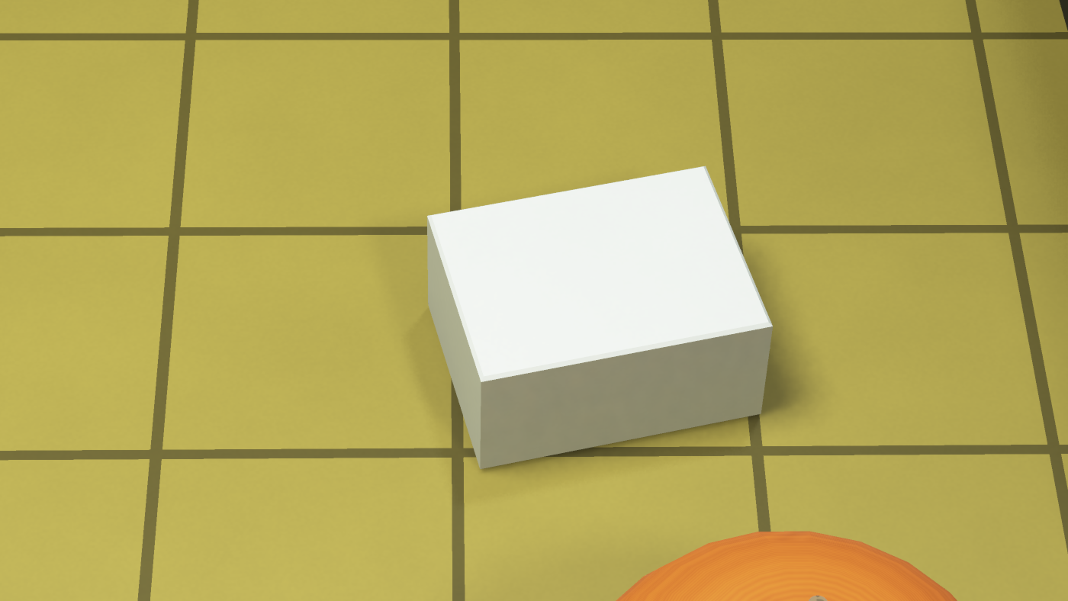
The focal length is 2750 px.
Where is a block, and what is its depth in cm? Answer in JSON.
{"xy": [596, 316], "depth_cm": 43.3}
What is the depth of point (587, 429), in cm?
44.1
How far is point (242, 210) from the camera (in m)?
0.48
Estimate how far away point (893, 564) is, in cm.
36.5
